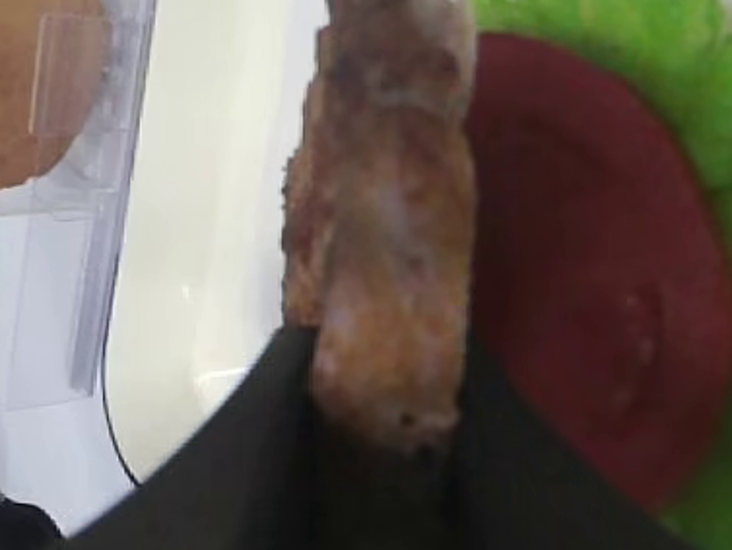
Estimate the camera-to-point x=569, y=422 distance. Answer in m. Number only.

0.149

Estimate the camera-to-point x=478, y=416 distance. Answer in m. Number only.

0.095

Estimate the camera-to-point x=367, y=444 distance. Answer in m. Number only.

0.098

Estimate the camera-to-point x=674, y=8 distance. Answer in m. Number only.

0.134

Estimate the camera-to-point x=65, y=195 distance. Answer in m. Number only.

0.328

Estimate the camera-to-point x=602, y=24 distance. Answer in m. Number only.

0.143

